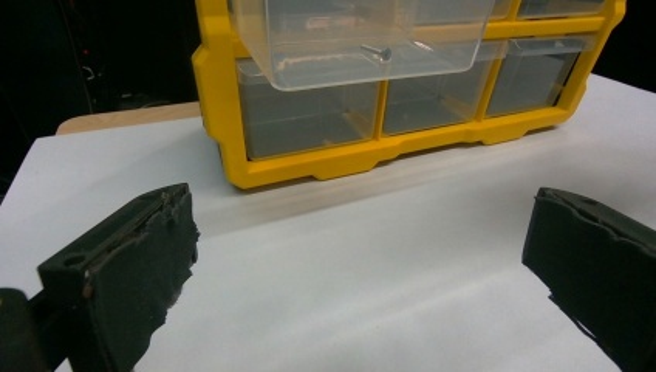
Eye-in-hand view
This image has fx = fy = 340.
Prompt: Compared with the surface at (50, 89), is the drawer screw located at (376, 51) closer to the camera?
Response: yes

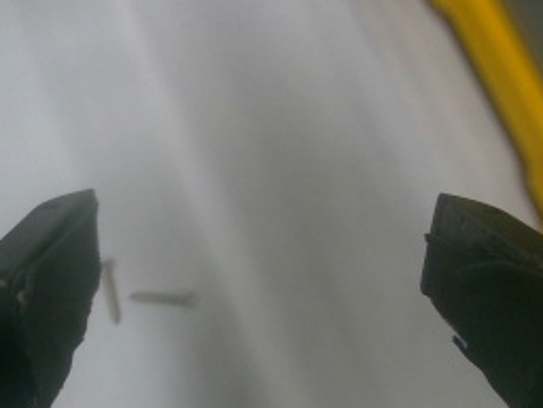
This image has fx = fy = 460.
Prompt: Compared with the surface at (531, 406), is the screw located at (164, 296) closer to the camera?
Response: no

